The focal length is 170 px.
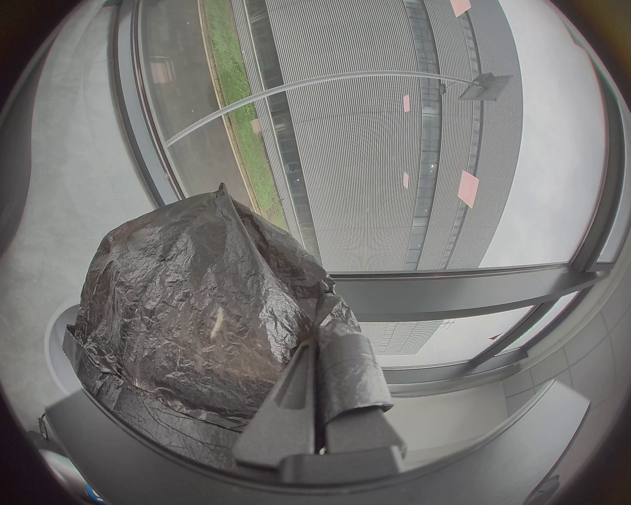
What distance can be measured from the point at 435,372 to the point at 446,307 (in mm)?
1687

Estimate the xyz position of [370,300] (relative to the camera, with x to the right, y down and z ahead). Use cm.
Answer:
(19.0, 16.2, 56.1)

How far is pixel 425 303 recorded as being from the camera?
1.730 feet

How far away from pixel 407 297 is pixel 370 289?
13.7 centimetres

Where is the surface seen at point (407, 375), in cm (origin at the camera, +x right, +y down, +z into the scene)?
(98.7, 132.7, 144.2)

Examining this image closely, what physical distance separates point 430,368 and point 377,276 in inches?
69.89

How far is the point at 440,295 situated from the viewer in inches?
21.08

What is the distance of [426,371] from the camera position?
4.664 ft

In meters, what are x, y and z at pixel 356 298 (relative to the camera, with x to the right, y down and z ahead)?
(0.139, 0.155, 0.569)

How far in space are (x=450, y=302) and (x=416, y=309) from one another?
0.484 ft

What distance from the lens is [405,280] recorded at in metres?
0.598

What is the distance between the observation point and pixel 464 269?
1.835 ft

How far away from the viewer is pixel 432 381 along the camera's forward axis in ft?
4.476

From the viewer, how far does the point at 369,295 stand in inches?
22.59

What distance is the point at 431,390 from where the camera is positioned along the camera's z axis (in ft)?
4.548

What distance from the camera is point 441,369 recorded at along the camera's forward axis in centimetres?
139.4
